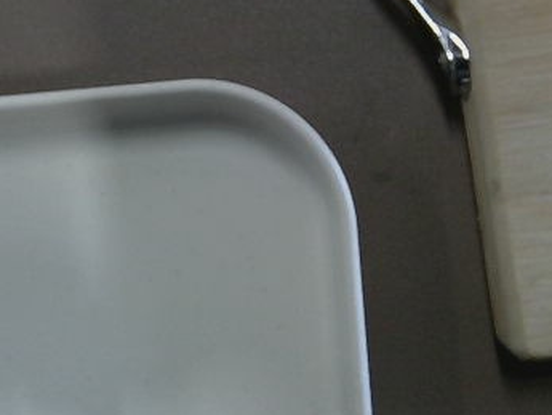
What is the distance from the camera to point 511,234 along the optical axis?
6.20 inches

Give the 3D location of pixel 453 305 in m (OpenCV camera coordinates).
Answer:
(0.040, 0.022, 0.173)

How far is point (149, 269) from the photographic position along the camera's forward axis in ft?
0.565

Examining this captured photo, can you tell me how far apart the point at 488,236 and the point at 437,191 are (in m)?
0.016

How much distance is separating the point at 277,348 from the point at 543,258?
0.061 m

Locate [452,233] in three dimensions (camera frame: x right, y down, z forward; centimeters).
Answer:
(4.0, 0.6, 17.2)

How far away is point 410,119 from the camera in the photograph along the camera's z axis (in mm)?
171

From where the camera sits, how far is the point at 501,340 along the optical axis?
0.541 ft

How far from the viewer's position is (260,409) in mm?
173

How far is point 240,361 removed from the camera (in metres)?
0.172

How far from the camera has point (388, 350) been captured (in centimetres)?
17.4

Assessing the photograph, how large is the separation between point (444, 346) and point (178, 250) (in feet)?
0.212

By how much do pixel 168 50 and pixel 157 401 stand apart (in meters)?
0.081

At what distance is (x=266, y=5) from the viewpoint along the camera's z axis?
0.170 metres

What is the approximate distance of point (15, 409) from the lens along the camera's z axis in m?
0.175

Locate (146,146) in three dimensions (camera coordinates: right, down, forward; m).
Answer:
(-0.030, -0.014, 0.171)

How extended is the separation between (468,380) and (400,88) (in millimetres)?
68

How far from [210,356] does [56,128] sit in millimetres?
63
